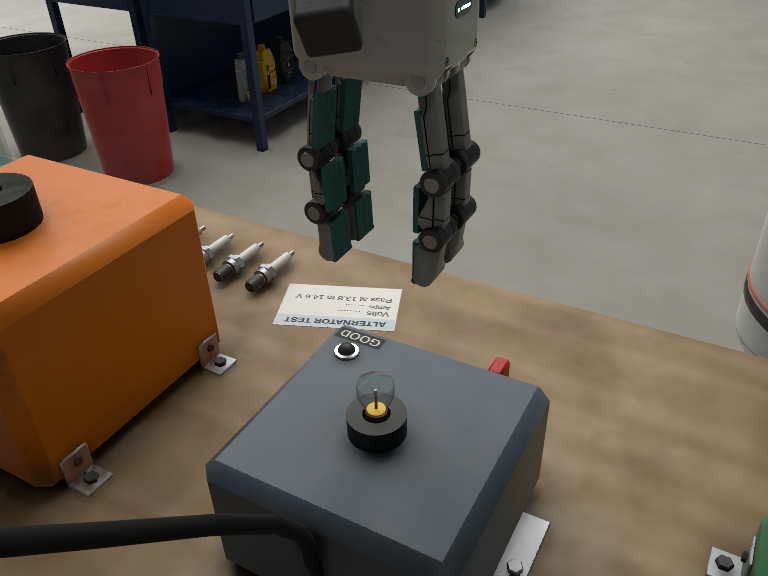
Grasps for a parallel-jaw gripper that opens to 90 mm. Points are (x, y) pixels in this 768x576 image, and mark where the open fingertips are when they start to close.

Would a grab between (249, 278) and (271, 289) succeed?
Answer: Yes

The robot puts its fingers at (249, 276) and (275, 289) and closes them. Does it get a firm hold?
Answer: Yes

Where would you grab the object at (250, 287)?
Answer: [[249, 271], [283, 289]]

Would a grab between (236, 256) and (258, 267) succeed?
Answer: Yes

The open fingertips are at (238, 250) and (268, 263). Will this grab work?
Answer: Yes

